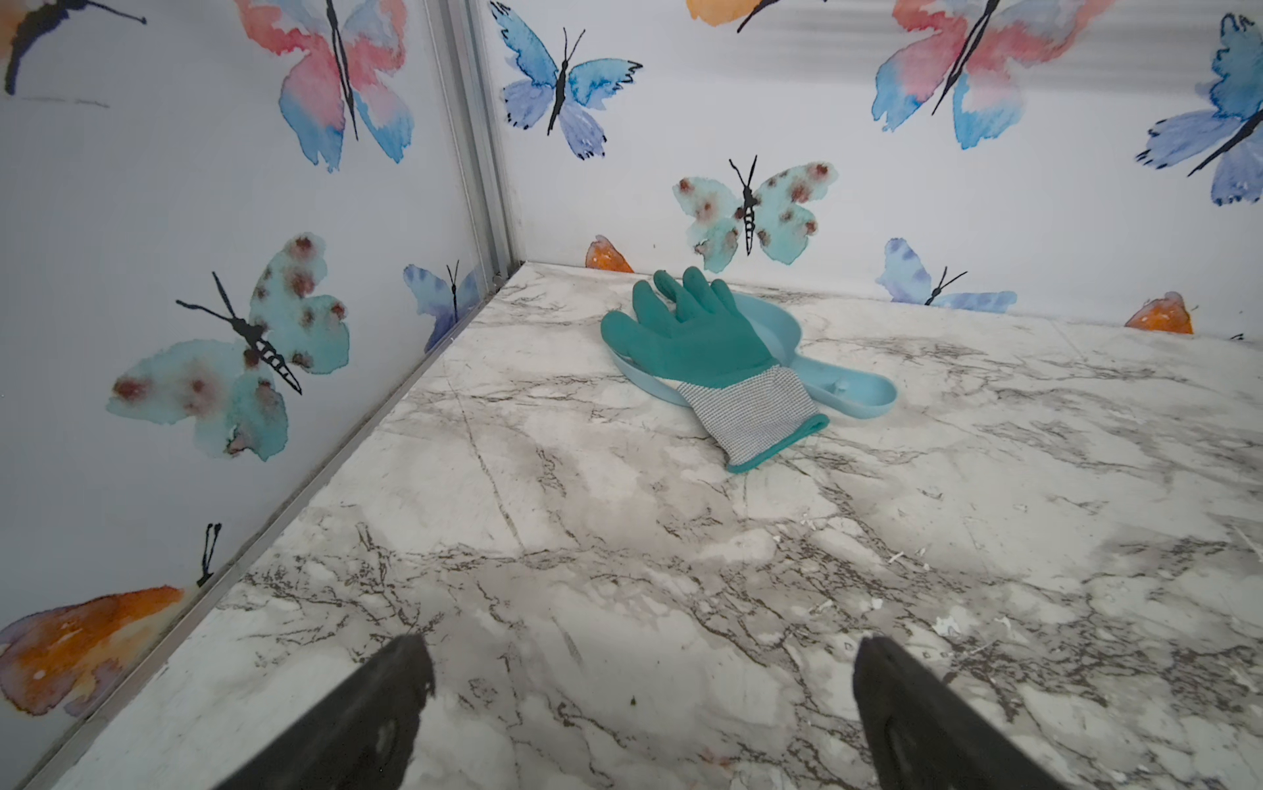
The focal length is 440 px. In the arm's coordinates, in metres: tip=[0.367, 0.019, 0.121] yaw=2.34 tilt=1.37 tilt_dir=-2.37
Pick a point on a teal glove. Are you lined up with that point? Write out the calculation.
Teal glove: pixel (691, 336)
Where the gripper would land if lowered straight down: below the image
Offset right in the image ≈ 0.040 m
Offset up in the image ≈ 0.241 m
Image right, in the arm's axes = (cos(yaw), sin(yaw)) = (cos(2.34), sin(2.34)) = (-0.696, 0.718)
Image up, in the arm's axes = (-sin(yaw), cos(yaw)) = (-0.718, -0.696)
Move = offset right × image right + offset up × image up = 0.040 × (-0.696, 0.718) + 0.241 × (-0.718, -0.696) = (-0.201, -0.139) m
Goal = tip + move = (0.367, 0.019) + (-0.201, -0.139) = (0.166, -0.120) m
Distance to move = √((-0.201)² + (-0.139)²) = 0.244 m
Lined up (within 0.02 m)? 0.244 ≥ 0.02, so no
